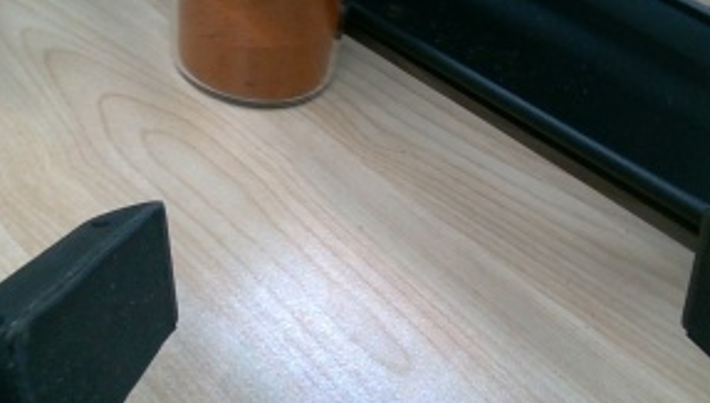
Out of the spot at <357, 315> and the jar located at <260, 8>, which is closer in? Use a full sentence. -> Of the two, the spot at <357, 315> and the jar located at <260, 8>, the one nearest the camera is the spot at <357, 315>.
What depth would a depth sensor at the camera report for the spot at <77, 285> in centimeters? A rough figure will do. Use a full sentence. -> By my estimate, the spot at <77, 285> is 7 cm from the camera.
In this picture, how far from the camera is the spot at <330, 221> in centimeters? A rough figure will do. Use a full sentence. -> The spot at <330, 221> appears at a camera distance of 22 cm.
Depth reading at the spot at <414, 65> in centimeters? A rough figure will do. Tell me briefly. -> The spot at <414, 65> sits 30 cm from the camera.
How far is the jar located at <260, 8> away from the spot at <414, 65> in centimeters? A rough figure will do. Use a full sentence. -> distance from the jar located at <260, 8> to the spot at <414, 65> is roughly 10 cm
